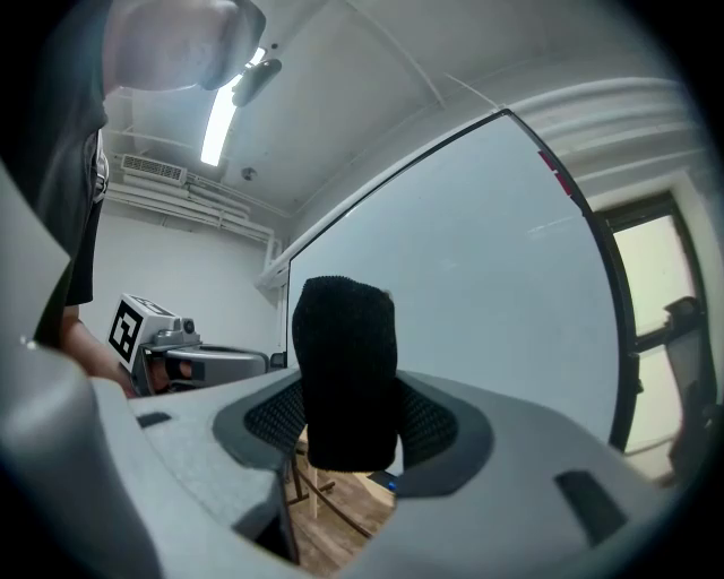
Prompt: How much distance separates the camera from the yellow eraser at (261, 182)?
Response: I don't see the yellow eraser anywhere in the frame.

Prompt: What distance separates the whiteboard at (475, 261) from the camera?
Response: 31.5 centimetres.

